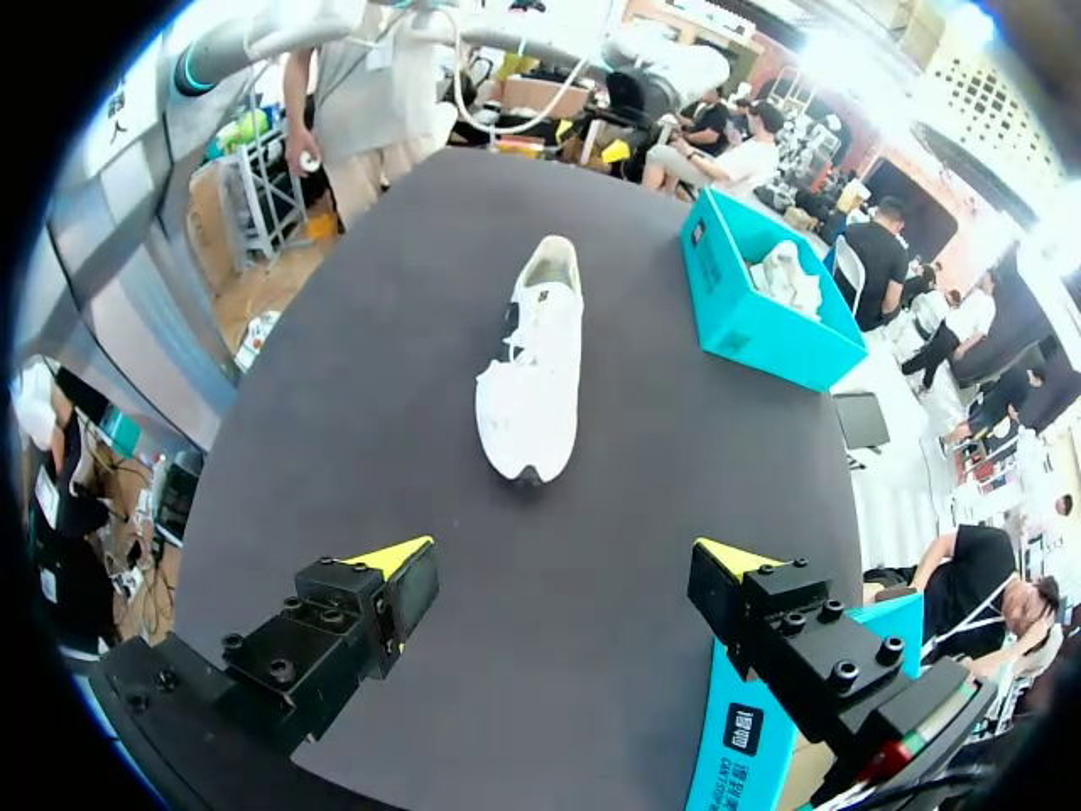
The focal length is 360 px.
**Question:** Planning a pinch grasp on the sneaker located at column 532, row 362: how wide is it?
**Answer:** About 8.8 cm.

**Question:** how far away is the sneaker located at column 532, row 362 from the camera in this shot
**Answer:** About 34.9 cm.

